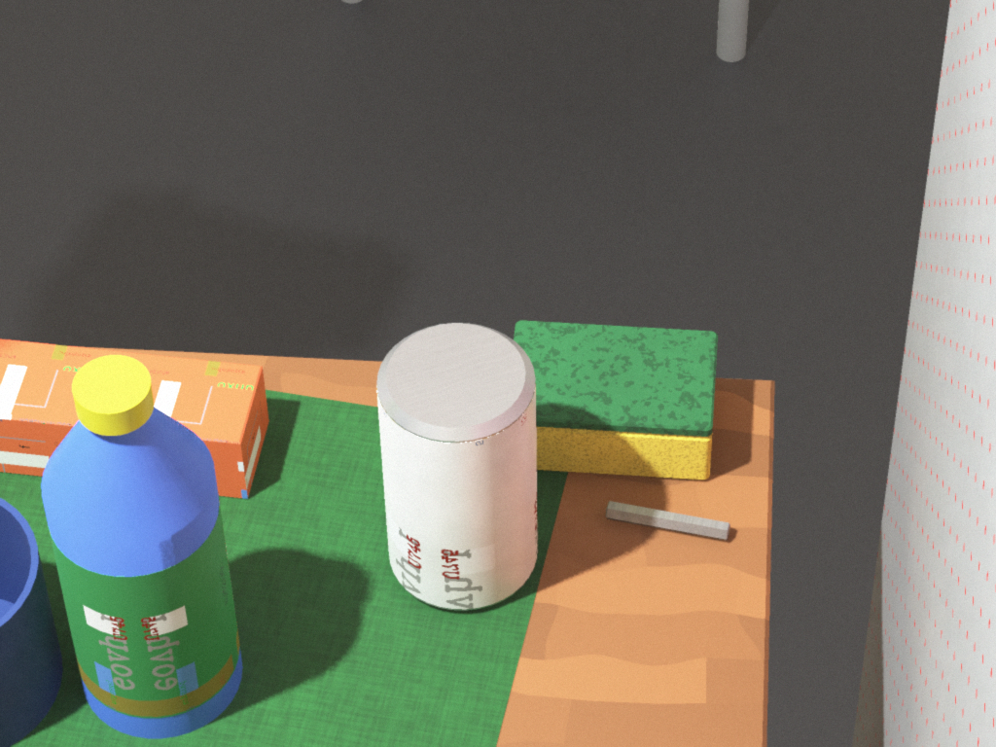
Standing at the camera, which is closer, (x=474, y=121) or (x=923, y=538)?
(x=923, y=538)

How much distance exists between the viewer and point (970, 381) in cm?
101.8

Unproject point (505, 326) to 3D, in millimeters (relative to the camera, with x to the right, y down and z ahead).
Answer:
(6, -42, 2521)

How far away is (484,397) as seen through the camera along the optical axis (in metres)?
1.177

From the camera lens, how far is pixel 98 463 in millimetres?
1107

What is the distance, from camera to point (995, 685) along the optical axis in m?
0.891

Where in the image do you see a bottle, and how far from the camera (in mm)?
[141, 558], 1123 mm

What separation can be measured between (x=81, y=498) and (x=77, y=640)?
96mm

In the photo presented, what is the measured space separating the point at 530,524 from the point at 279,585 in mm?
118

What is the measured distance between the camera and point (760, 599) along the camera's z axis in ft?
4.127

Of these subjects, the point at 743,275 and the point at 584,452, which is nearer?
the point at 584,452

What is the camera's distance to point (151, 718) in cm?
120.3

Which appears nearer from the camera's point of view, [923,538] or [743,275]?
[923,538]

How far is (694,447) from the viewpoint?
1.285 metres

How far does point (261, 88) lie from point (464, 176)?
231 mm

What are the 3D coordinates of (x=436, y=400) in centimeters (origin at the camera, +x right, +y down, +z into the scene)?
(-2.5, 1.1, 117.6)

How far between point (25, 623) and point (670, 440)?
30.1cm

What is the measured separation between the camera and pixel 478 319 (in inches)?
99.49
